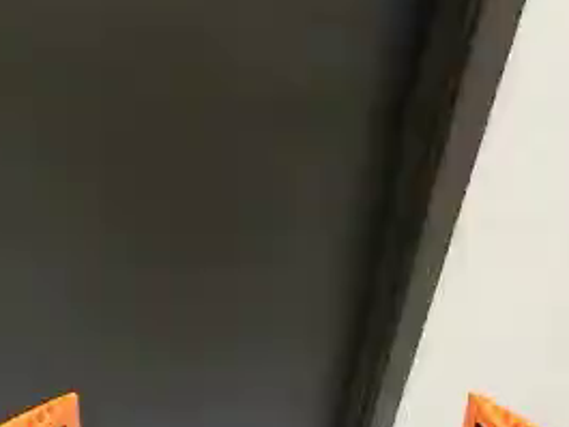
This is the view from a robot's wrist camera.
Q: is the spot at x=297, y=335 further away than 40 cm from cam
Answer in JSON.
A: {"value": true}
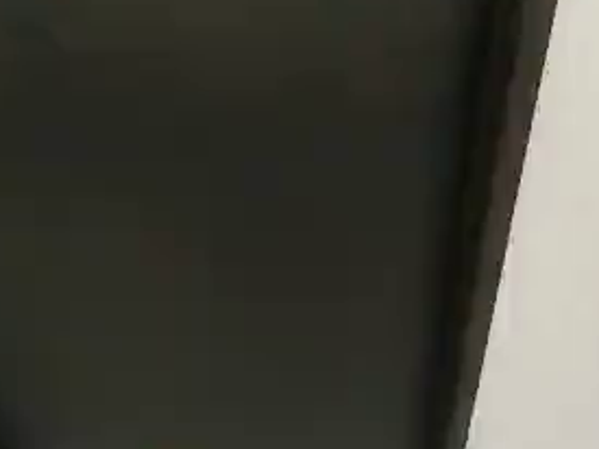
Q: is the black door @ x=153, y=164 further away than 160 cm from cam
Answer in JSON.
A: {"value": false}
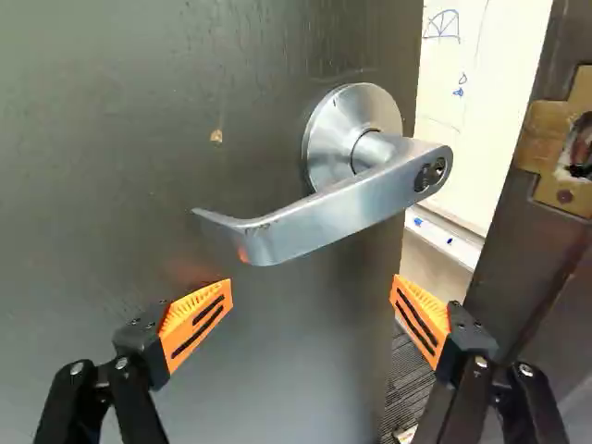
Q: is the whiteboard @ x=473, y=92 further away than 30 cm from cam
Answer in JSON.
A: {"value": true}
